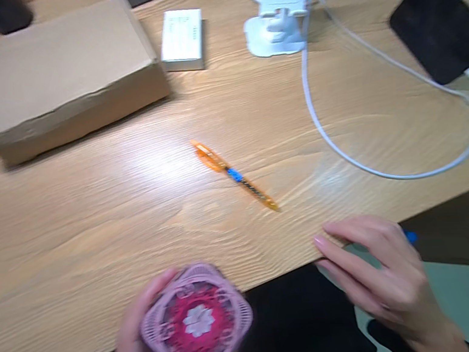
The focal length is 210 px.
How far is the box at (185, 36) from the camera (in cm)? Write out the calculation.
Edge pixels: (183, 9), (183, 70)
True size across the view ~ 9.7 cm
Size in pixels = 70 - 9 = 61 px
Distance = focal length * true size / size in pixels = 210 * 9.7 / 61 = 33.4 cm
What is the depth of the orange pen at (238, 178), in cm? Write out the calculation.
Edge pixels: (191, 143), (279, 210)
True size across the view ~ 13.9 cm
Size in pixels = sqrt((279 - 191)**2 + (210 - 143)**2) = 111 px
Distance = focal length * true size / size in pixels = 210 * 13.9 / 111 = 26.3 cm
